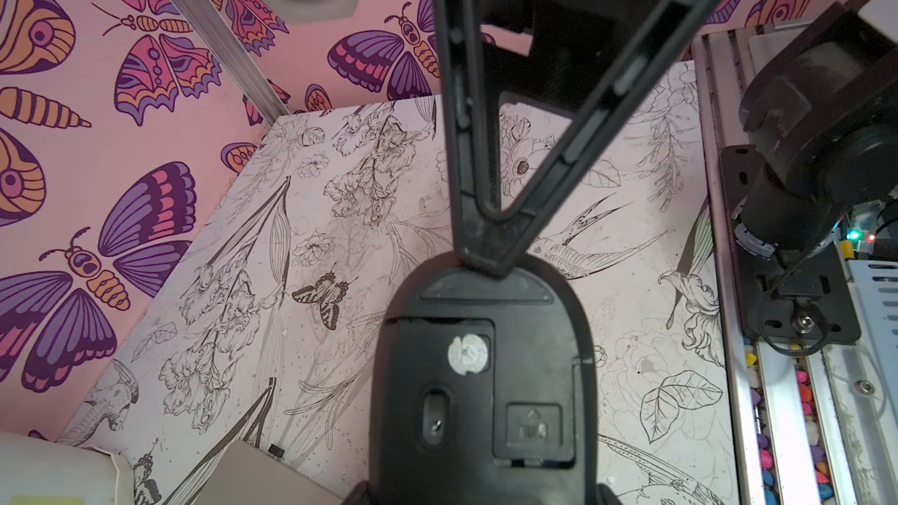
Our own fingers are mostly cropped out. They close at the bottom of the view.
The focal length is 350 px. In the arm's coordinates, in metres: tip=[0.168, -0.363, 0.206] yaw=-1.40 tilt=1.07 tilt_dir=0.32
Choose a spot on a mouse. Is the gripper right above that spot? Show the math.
Mouse: at (481, 376)
Going straight down, the gripper lands at: (484, 503)
Gap right in the image ≈ 0.006 m
Gap up in the image ≈ 0.023 m
Image right, in the arm's axes = (cos(yaw), sin(yaw)) = (cos(-1.40), sin(-1.40)) = (0.170, -0.985)
Image up, in the arm's axes = (-sin(yaw), cos(yaw)) = (0.985, 0.170)
Move = gap right × image right + gap up × image up = 0.006 × (0.170, -0.985) + 0.023 × (0.985, 0.170) = (0.024, -0.002) m
Target = tip + move = (0.168, -0.363) + (0.024, -0.002) = (0.192, -0.365) m
Distance to move = √(0.024² + (-0.002)²) = 0.024 m
Lined up (within 0.02 m)? 0.024 ≥ 0.02, so no
